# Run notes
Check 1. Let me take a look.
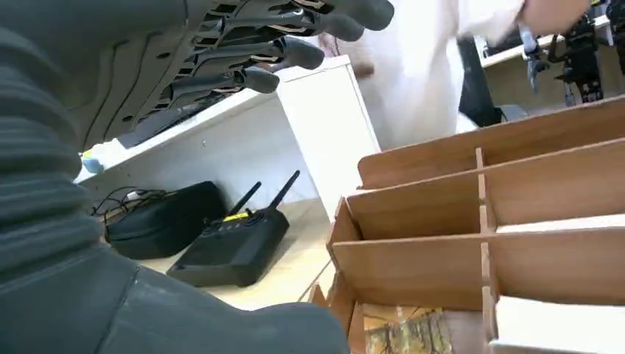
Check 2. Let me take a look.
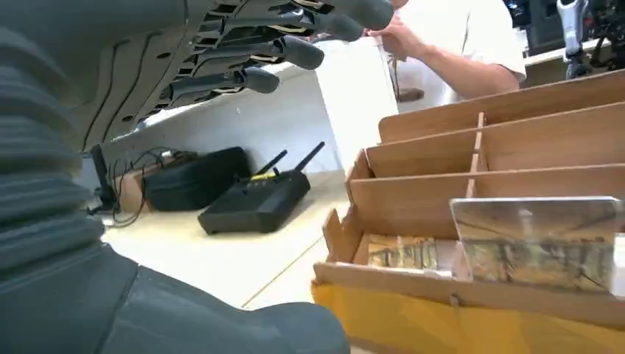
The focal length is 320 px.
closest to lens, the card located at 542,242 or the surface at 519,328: the card located at 542,242
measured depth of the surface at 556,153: 22.2 cm
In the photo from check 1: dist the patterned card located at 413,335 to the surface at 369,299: 3.8 cm
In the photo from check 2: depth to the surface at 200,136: 95.7 cm
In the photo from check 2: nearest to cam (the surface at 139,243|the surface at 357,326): the surface at 357,326
